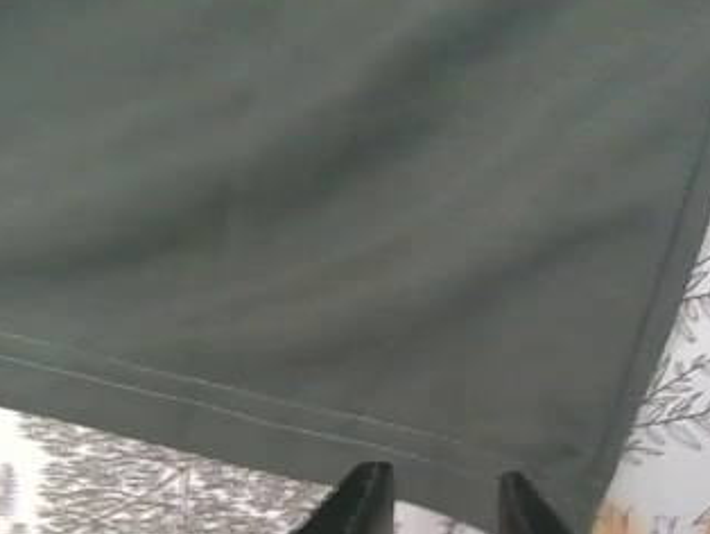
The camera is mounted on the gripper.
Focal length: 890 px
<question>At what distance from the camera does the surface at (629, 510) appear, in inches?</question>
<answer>Maybe 8.1 in.</answer>
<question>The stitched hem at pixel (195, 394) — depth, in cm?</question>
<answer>22.0 cm.</answer>
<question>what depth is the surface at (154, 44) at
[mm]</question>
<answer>Close to 198 mm.</answer>
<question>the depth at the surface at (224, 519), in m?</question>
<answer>It's 0.230 m away.</answer>
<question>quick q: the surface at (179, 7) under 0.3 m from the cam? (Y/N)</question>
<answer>Y</answer>
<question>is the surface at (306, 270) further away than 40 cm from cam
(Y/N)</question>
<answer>N</answer>
